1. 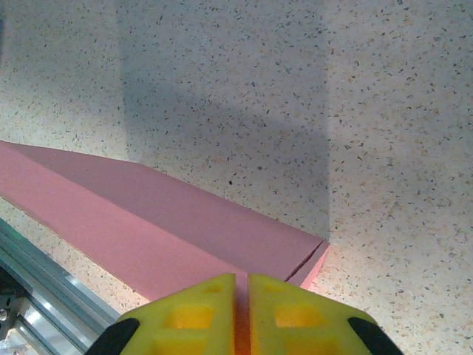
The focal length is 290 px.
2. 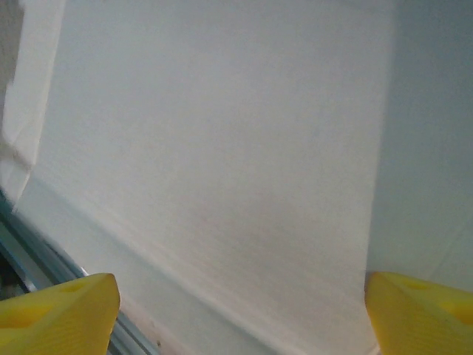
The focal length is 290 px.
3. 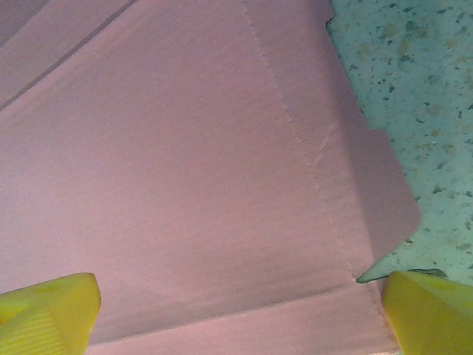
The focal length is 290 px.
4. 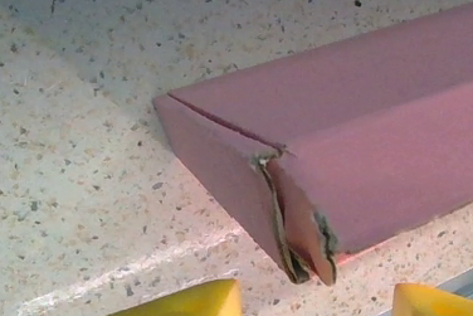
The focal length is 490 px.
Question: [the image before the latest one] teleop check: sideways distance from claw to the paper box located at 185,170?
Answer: left by 2.3 centimeters

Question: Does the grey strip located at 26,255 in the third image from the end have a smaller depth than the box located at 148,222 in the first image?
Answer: no

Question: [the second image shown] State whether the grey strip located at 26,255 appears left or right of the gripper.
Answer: left

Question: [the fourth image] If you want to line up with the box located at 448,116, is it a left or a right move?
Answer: right

